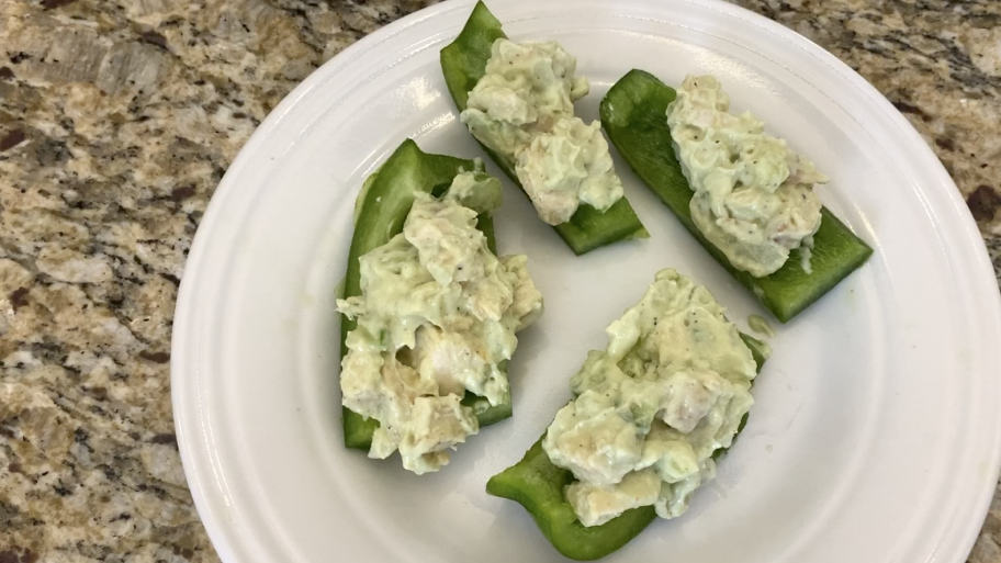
please estimate depth for the green bell pepper slice at (384, 225)
Answer: 12.0 inches
Tell me the distance from the viewpoint to the spot at (352, 156).
Answer: 12.4 inches
how far away is the spot at (105, 105) from the green bell pepper slice at (384, 225)
Answer: 4.4 inches
For this image, determine the depth of the spot at (105, 105).
Answer: 13.4 inches
Estimate how far from the lens the spot at (12, 387) is.
Answer: 12.0 inches
What's the distance from my viewpoint to the spot at (281, 285)?
Answer: 11.8 inches
